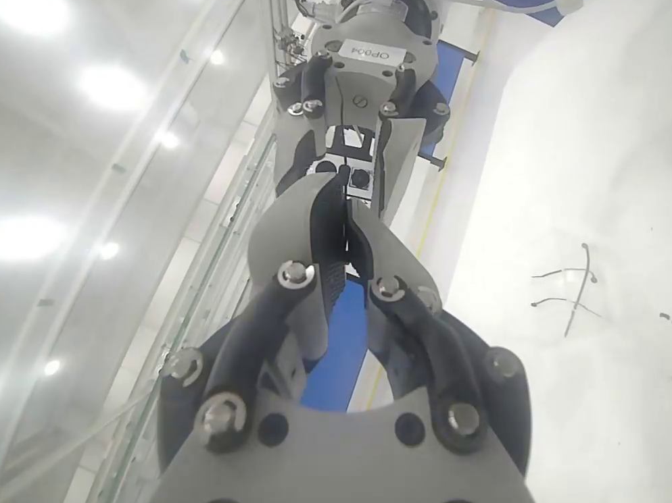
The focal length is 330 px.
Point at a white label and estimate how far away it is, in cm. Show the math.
Pixel: (353, 48)
Edges: (341, 47), (404, 59)
Span in pixels = sqrt((404 - 341)^2 + (59 - 47)^2) = 64 px
Actual span: about 3.7 cm
Distance from the camera = focal length * actual span / span in pixels = 330 * 3.7 / 64 = 19.1 cm
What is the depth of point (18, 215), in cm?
346.1
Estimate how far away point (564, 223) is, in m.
0.38
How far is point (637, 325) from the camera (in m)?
0.24
